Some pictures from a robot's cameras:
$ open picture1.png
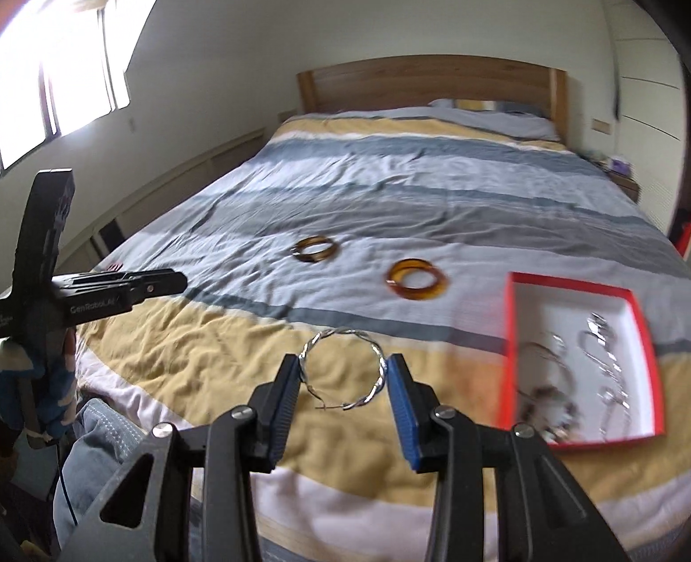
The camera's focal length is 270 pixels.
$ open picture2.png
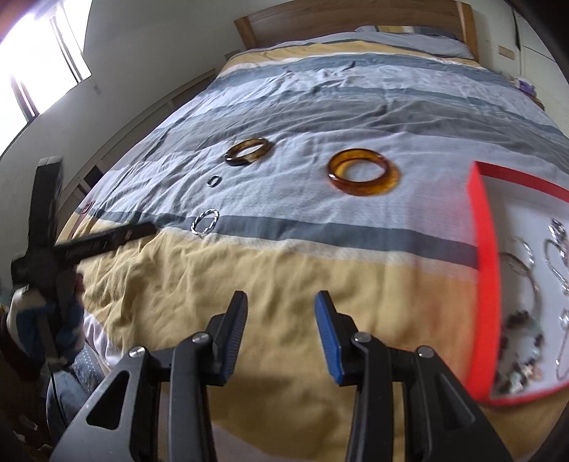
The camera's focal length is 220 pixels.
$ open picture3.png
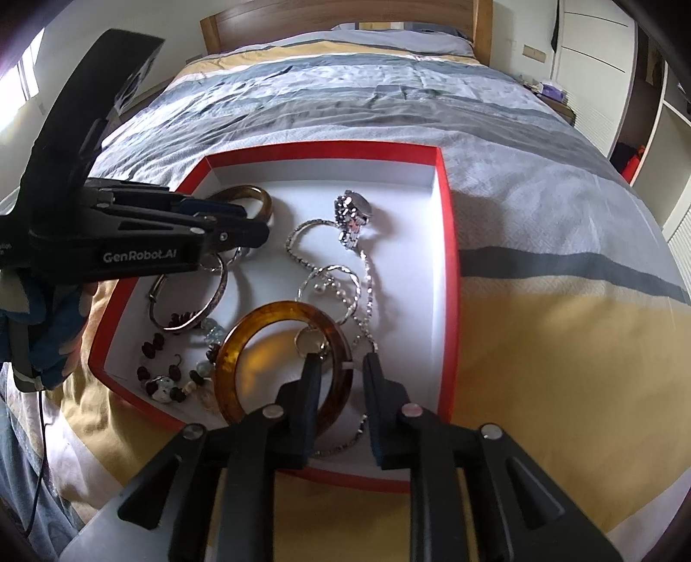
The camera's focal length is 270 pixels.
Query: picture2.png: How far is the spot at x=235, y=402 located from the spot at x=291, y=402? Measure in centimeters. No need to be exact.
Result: 4 cm
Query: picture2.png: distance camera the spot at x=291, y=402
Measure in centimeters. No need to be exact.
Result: 11 cm
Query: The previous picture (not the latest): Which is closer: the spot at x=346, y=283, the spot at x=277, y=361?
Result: the spot at x=277, y=361
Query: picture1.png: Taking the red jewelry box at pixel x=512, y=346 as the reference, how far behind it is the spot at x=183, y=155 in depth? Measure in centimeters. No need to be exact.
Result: 115 cm
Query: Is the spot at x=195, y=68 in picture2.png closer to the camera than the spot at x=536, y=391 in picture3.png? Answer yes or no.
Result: no
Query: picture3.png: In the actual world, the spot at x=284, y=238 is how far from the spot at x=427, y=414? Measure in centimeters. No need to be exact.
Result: 15 cm
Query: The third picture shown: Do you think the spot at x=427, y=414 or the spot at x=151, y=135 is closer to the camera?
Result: the spot at x=427, y=414
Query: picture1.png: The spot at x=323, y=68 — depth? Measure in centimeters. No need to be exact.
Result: 150 cm
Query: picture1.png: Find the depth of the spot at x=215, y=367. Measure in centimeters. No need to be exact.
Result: 29 cm
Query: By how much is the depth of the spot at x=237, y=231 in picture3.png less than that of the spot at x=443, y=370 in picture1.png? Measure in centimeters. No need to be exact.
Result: 10 cm
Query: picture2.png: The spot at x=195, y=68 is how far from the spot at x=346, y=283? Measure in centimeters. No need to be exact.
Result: 216 cm
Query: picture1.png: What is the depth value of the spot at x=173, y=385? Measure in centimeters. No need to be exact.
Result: 27 cm
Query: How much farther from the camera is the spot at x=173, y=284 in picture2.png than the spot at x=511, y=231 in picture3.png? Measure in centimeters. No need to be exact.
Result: 5 cm
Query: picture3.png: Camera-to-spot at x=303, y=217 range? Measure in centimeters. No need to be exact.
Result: 19 cm
